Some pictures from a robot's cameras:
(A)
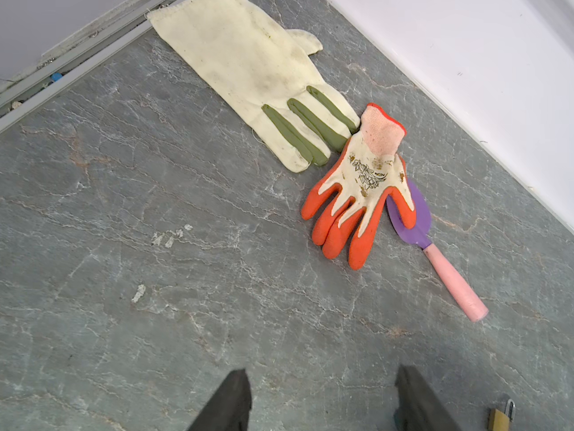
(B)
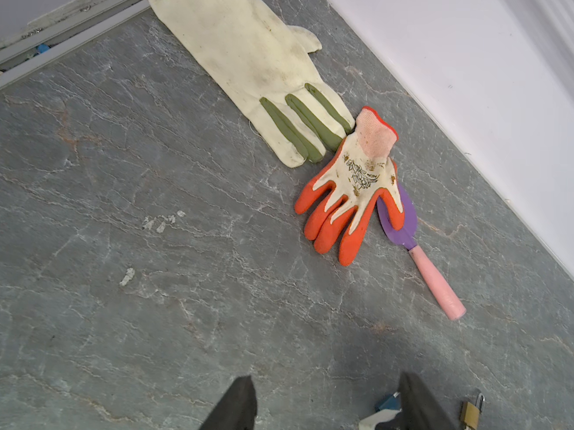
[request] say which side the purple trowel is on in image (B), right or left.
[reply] Right
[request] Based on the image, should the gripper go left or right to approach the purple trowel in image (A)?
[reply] Right
